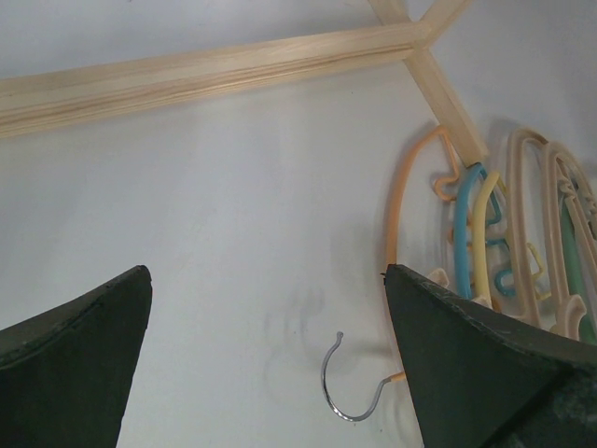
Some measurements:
> What's the range from the camera to pixel (344, 371)? Answer in cm.
The distance between the lens and pixel (344, 371) is 29.0 cm.
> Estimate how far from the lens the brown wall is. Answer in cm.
I can't find the brown wall in this picture.
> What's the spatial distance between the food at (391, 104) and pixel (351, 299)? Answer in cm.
I can't see the food here.
> Estimate the distance from the camera to the metal hook. Answer in cm.
The distance from the camera to the metal hook is 28.1 cm.
